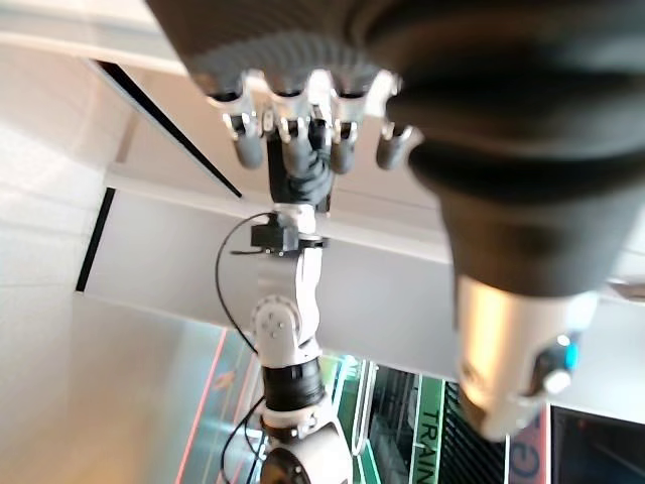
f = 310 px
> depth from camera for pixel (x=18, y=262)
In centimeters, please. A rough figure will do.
It's roughly 81 centimeters from the lens.
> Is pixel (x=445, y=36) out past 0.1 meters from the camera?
nope
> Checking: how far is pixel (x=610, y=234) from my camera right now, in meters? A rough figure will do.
About 0.07 meters from the camera.
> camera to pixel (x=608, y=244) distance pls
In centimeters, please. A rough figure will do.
7 centimeters from the camera.
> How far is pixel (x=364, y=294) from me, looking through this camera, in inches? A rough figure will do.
Its depth is about 37 inches.
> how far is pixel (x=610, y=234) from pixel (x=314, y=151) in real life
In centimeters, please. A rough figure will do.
About 31 centimeters, straight-line.
